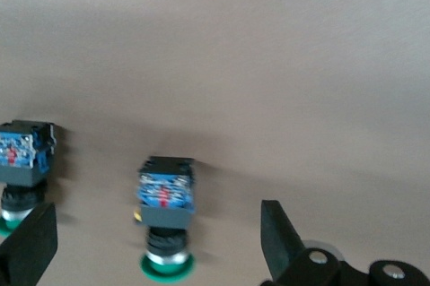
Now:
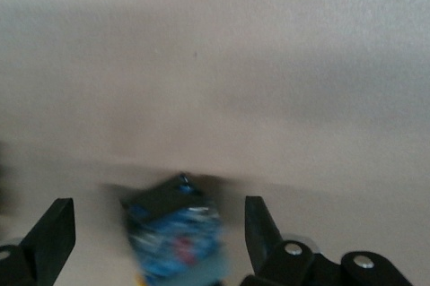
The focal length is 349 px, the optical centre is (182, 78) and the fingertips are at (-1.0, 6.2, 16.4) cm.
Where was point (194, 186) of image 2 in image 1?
[190, 167]
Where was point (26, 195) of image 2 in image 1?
[83, 166]
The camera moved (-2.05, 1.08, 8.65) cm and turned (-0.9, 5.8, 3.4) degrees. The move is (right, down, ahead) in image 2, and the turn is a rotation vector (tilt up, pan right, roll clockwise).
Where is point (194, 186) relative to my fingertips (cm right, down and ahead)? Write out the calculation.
Same point in image 1: (190, 167)
Lens distortion: small
With the camera's turn undone = (190, 167) rotated by (0.9, -5.8, -3.4) degrees = (160, 162)
Shift in x = 160 − 194 = -34 px
Pixels from centre = 160 − 182 = -22 px
Depth = (focal length × move right − pixels from centre × move ahead) ÷ shift = (349 × (-2.05) − (-22) × 8.65) ÷ (-34) = (-715.45 − (-190.3)) ÷ (-34) = -525.15 ÷ (-34) = 15.4 cm
Right of the camera = (x − centre x) × depth ÷ focal length = (194 − 182) × 15.4 ÷ 349 = 0.5 cm
Down from the camera = (y − centre y) × depth ÷ focal length = (186 − 78) × 15.4 ÷ 349 = 4.8 cm
From the fingertips = (right, down, depth) − fingertips = (0.5, 4.8, 15.4) − (-1.0, 6.2, 16.4) = (1.5, -1.4, -1.0) cm
Is that point where the fingertips would close? maybe
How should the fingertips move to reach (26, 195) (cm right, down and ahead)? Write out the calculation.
Same point in image 1: (83, 166)
Lens distortion: small
With the camera's turn undone = (83, 166) rotated by (0.9, -5.8, -3.4) degrees = (50, 170)
Shift in y = 170 − 195 = -25 px
Pixels from centre = 170 − 78 = 92 px
Depth = (focal length × move down − pixels from centre × move ahead) ÷ shift = (349 × 1.08 − 92 × 8.65) ÷ (-25) = (376.92 − 795.8) ÷ (-25) = -418.88 ÷ (-25) = 16.8 cm
Right of the camera = (x − centre x) × depth ÷ focal length = (26 − 182) × 16.8 ÷ 349 = -7.5 cm
Down from the camera = (y − centre y) × depth ÷ focal length = (195 − 78) × 16.8 ÷ 349 = 5.6 cm
From the fingertips = (right, down, depth) − fingertips = (-7.5, 5.6, 16.8) − (-1.0, 6.2, 16.4) = (-6.5, -0.6, 0.4) cm
Is that point where the fingertips would close? no
